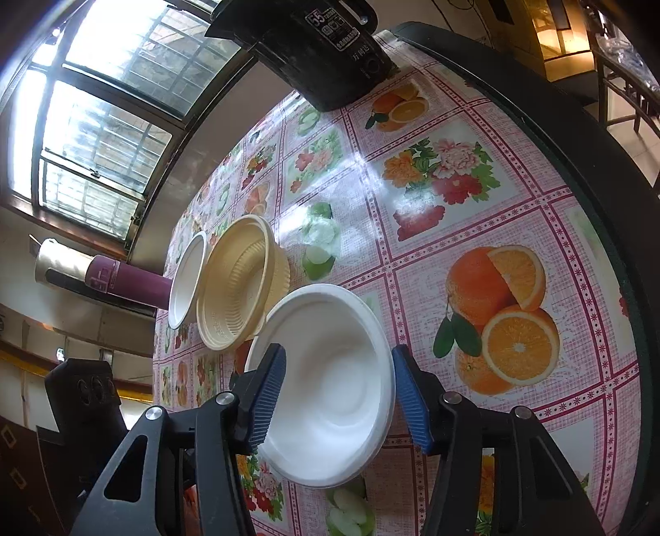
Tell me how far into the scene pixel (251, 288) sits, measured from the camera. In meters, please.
Approximately 0.298 meters.
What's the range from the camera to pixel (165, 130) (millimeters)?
Approximately 1006 millimeters.
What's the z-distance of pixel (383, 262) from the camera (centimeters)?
Approximately 19.9 centimeters.
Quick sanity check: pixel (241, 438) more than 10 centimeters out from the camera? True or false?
False.
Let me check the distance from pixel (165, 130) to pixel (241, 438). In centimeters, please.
Approximately 162.7 centimeters.
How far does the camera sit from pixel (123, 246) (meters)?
Approximately 1.632 meters.
